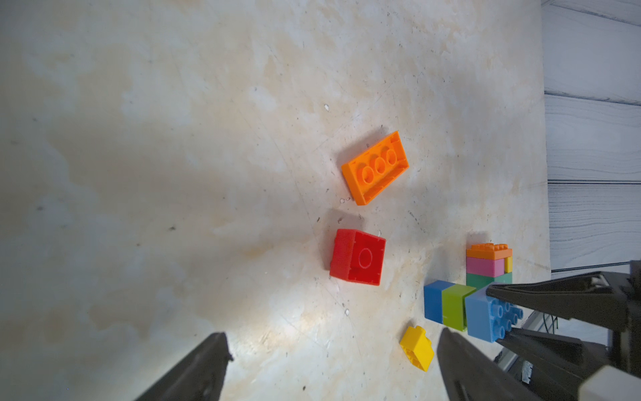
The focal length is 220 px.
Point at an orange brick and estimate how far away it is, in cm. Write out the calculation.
Location: (377, 167)
Edge pixels: (366, 151), (388, 185)
Span in the image = √((388 - 366)² + (185 - 151)²) = 40 px
Real span ≈ 3.2 cm
Distance from the camera = focal length × real span / span in the image = 220 × 3.2 / 40 = 17.6 cm
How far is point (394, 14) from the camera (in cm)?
20.8
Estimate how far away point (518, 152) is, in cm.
41.5
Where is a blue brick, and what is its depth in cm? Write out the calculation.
Location: (492, 315)
Edge pixels: (474, 336), (499, 300)
Span in the image = √((499 - 474)² + (336 - 300)²) = 44 px
Real span ≈ 3.6 cm
Distance from the camera = focal length × real span / span in the image = 220 × 3.6 / 44 = 18.0 cm
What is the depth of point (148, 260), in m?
0.101
